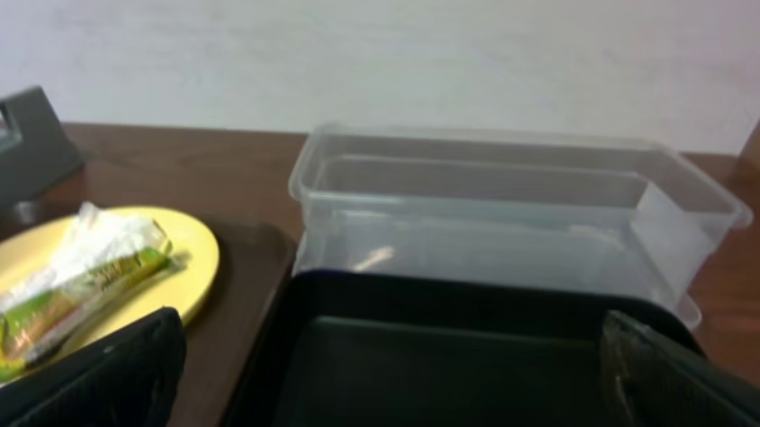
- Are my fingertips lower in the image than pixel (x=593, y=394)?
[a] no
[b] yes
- [a]
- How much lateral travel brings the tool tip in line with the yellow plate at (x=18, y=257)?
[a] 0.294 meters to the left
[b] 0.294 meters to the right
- [a]
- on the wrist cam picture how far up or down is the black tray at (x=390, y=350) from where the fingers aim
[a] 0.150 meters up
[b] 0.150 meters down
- [b]
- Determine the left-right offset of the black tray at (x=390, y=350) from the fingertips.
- 0.003 meters to the right
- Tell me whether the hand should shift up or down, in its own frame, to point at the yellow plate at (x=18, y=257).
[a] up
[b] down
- [b]
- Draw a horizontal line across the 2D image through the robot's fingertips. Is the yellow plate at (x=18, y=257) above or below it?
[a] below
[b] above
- [b]
